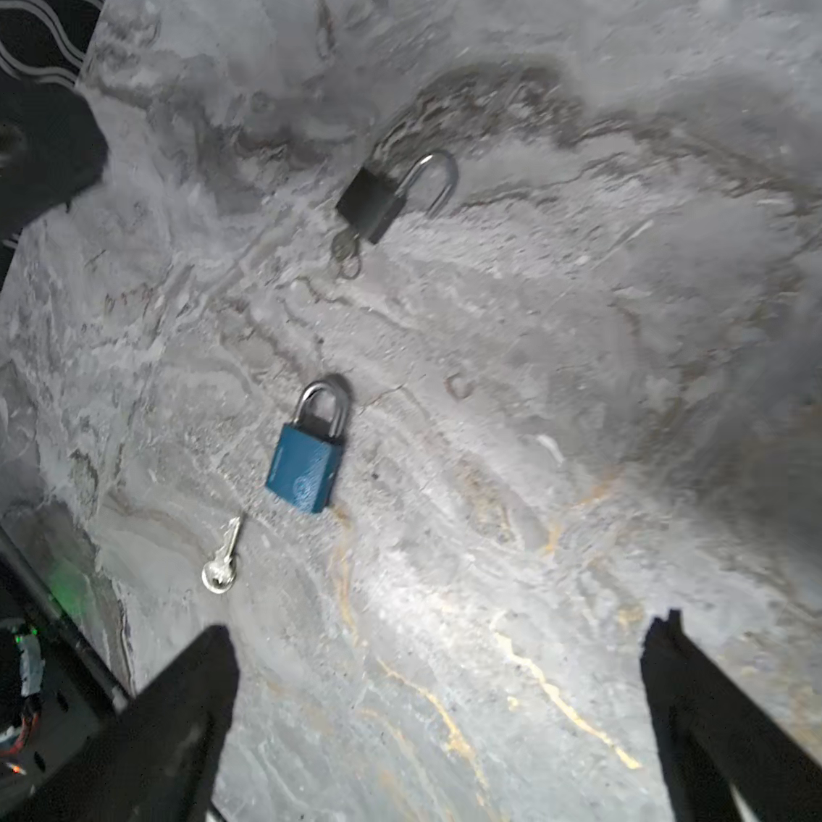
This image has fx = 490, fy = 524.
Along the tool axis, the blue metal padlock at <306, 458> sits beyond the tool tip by 14.5 cm.
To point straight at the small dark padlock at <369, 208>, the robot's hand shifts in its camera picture up.
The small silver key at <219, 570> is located 22.9 cm from the end effector's fingertips.
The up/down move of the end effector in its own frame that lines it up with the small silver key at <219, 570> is 13.1 cm down.
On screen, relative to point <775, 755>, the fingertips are higher.
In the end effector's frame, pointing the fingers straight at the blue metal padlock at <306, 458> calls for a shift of 6.6 cm to the left and 6.0 cm down.
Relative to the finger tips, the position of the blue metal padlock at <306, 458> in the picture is higher.
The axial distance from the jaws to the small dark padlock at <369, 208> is 20.8 cm.
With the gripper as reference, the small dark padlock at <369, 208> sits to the left.
